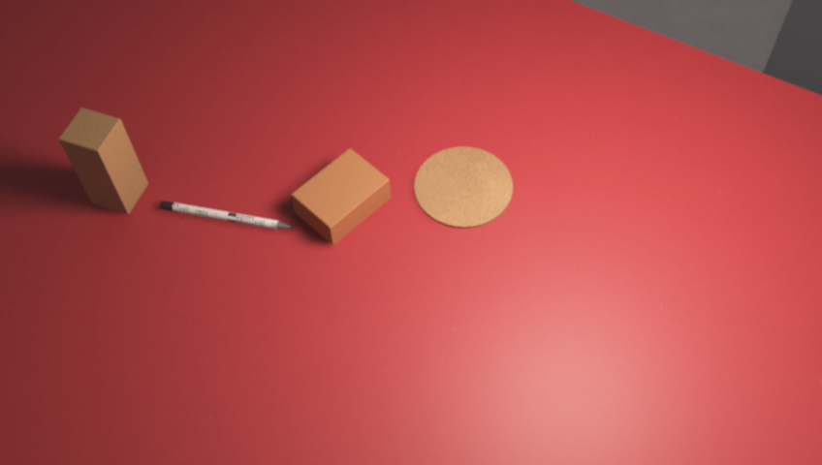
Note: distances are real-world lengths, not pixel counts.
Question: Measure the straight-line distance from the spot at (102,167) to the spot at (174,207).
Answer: 9.1 cm.

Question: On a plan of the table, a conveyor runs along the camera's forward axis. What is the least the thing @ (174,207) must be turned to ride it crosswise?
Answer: 13 deg.

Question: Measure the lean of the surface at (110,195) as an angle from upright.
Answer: 0 deg.

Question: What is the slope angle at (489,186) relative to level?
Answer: 0 deg.

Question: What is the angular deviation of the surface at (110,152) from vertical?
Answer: 0 deg.

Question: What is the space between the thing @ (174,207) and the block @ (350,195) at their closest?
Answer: 1.4 cm.

